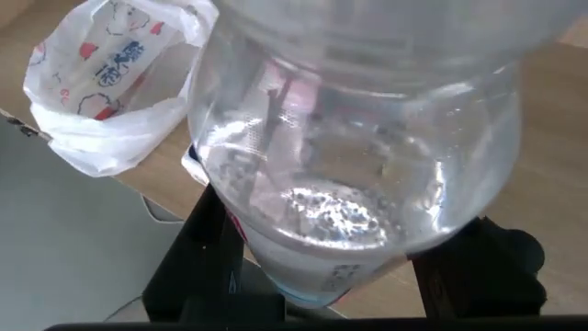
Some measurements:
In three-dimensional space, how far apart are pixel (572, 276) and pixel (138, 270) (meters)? around 1.171 meters
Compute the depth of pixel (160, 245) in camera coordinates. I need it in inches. around 43.3 inches
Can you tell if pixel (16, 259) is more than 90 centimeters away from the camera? yes
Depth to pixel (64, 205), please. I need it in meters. around 1.231 meters
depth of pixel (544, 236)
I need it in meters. around 0.335 meters
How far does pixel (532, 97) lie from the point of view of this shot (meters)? around 0.413 meters
